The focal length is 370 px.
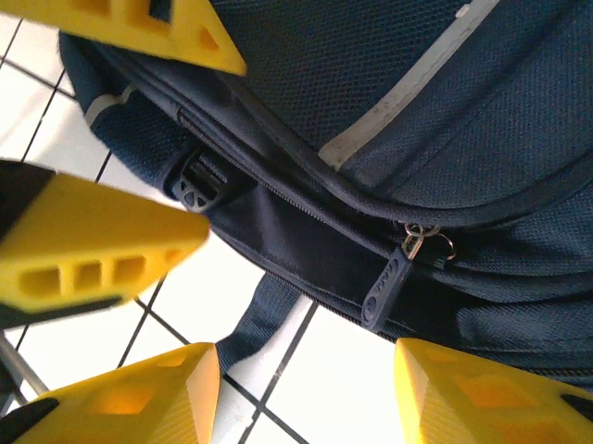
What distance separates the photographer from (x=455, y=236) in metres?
0.111

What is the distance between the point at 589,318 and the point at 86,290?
0.147 m

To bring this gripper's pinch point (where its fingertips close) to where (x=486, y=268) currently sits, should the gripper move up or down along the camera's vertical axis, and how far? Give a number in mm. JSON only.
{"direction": "up", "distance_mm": 22}

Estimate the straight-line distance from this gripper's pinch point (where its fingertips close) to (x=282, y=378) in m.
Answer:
0.118

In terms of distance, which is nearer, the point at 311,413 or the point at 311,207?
the point at 311,207

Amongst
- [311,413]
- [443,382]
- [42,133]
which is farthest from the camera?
[42,133]

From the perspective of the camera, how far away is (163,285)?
241 millimetres

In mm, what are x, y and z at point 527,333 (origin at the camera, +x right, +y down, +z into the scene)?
(69, 32, 109)

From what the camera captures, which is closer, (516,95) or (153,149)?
(516,95)

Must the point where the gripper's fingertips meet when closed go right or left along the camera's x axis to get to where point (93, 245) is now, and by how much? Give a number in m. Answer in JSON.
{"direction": "left", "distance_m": 0.063}

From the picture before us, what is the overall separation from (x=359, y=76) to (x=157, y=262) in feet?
0.295

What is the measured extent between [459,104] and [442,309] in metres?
0.066

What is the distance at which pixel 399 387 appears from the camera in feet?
0.290

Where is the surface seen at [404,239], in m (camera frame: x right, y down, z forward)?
(0.035, 0.004, 0.117)

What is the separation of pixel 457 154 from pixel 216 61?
0.070 metres

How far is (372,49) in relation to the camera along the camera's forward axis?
0.381ft

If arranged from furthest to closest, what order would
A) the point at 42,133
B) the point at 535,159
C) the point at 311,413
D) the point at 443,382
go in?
the point at 42,133 → the point at 311,413 → the point at 535,159 → the point at 443,382

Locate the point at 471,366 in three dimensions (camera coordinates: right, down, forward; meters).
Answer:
(0.035, 0.028, 0.073)

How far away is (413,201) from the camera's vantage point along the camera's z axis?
0.103m

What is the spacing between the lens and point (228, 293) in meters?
0.220

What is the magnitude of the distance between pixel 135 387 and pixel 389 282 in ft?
0.256

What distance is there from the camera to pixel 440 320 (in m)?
0.124

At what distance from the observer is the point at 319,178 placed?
0.383 ft

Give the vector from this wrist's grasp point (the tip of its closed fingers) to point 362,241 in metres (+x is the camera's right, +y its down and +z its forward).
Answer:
(0.022, -0.029, 0.037)

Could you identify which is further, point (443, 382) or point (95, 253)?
point (95, 253)

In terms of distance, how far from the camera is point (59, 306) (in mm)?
111

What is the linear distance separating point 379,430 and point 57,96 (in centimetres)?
35.7
